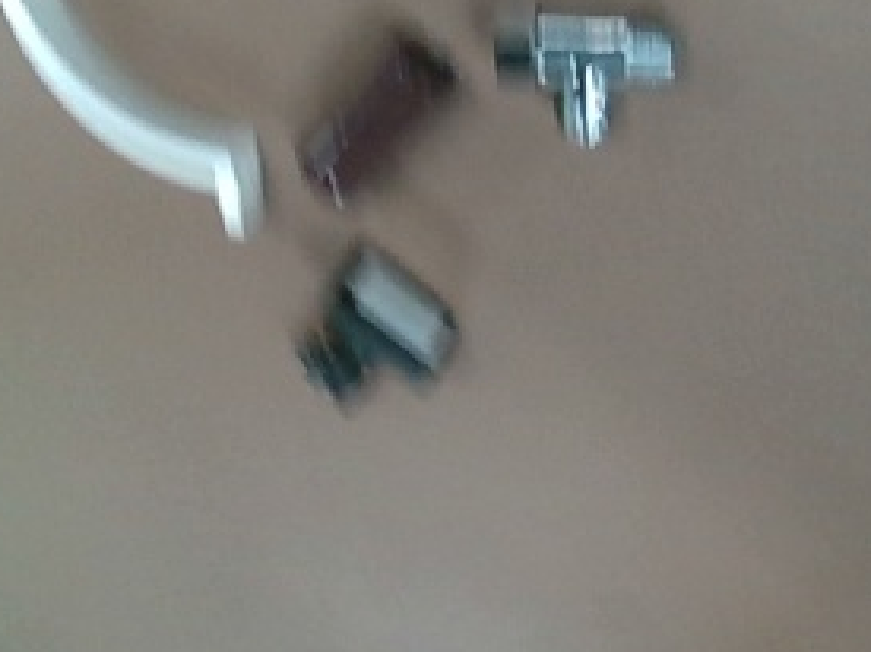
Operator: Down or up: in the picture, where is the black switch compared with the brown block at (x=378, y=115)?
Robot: down
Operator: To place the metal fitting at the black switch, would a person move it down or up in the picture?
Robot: down
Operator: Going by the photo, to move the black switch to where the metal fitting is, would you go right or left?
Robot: right
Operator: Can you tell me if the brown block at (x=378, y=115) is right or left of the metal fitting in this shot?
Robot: left
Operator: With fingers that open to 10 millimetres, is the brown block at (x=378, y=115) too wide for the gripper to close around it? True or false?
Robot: true
